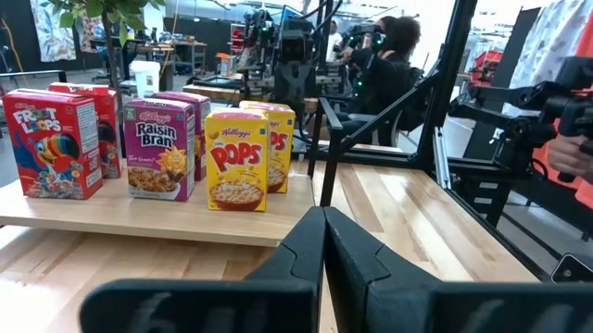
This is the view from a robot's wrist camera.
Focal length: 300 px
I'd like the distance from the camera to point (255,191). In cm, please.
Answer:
38.0 cm
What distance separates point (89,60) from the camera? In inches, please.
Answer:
207.3 in
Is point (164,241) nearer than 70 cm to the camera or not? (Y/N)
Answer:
Y
